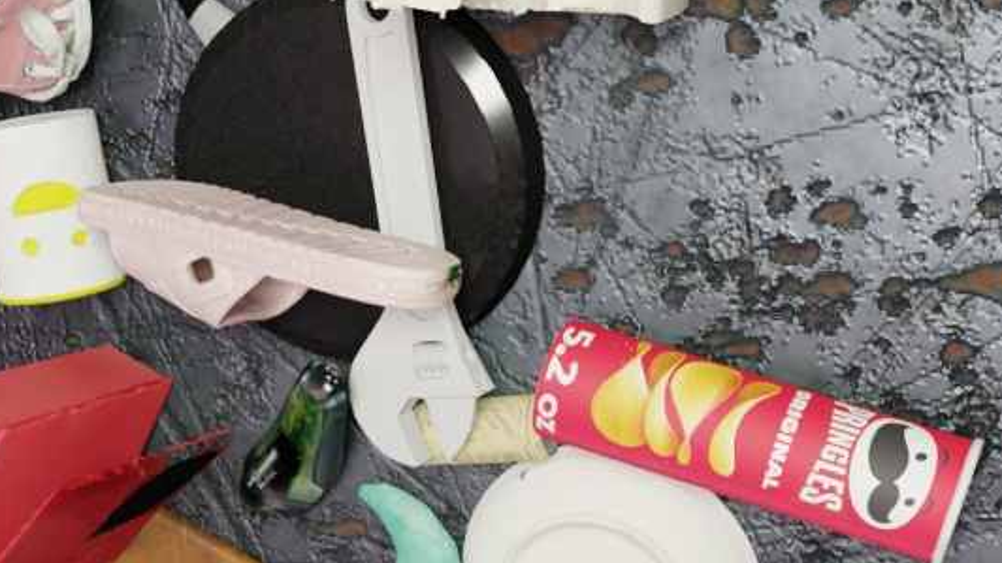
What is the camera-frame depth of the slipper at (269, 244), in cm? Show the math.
Edges: (79, 196), (453, 300)
Actual size parallel to the image plane ≈ 21.3 cm
Size in the image = sqrt((453 - 79)^2 + (300 - 196)^2) = 388 px
Focal length ≈ 1730 px
Depth = focal length * actual size / size in the image = 1730 * 21.3 / 388 = 95.0 cm
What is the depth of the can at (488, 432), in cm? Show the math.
Edges: (416, 425), (532, 413)
Actual size parallel to the image plane ≈ 6.7 cm
Size in the image = sqrt((532 - 416)^2 + (425 - 413)^2) = 117 px
Depth = focal length * actual size / size in the image = 1730 * 6.7 / 117 = 99.1 cm
